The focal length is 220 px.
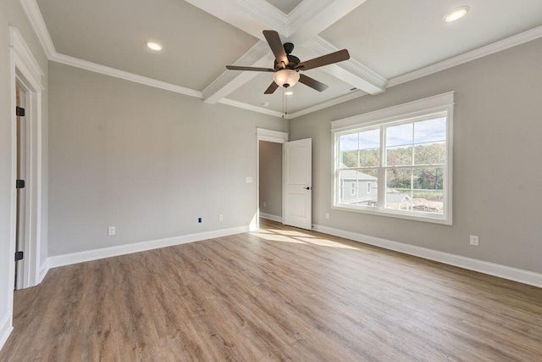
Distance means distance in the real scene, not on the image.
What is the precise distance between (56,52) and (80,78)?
342mm

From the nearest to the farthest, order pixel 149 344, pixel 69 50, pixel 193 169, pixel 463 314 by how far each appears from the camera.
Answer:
pixel 149 344 → pixel 463 314 → pixel 69 50 → pixel 193 169

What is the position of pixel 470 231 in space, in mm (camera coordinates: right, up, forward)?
(2691, -686, 2969)

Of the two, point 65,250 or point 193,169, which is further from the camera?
point 193,169

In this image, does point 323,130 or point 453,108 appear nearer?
point 453,108

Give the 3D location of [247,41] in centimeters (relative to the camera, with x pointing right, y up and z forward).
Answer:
(-28, 166, 264)

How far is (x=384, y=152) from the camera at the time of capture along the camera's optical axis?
3.93m

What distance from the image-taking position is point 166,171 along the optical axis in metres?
3.88

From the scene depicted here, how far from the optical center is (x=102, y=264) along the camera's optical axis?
3.04 metres

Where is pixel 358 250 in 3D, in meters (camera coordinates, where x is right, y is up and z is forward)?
(1.47, -1.16, 3.68)

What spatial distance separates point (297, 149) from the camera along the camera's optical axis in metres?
5.32

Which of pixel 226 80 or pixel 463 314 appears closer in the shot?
pixel 463 314

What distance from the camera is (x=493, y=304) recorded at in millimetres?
2127

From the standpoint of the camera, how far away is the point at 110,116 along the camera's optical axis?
3352 millimetres

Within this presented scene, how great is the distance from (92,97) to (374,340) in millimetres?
4447

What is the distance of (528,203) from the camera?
2.57 meters

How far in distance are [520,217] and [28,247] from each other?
5620 mm

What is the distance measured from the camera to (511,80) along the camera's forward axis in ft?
8.73

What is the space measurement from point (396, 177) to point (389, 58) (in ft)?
6.12

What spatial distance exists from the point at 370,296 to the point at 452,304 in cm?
74

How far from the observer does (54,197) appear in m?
2.95

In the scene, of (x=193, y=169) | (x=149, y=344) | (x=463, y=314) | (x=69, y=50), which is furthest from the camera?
(x=193, y=169)

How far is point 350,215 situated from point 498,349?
2862mm
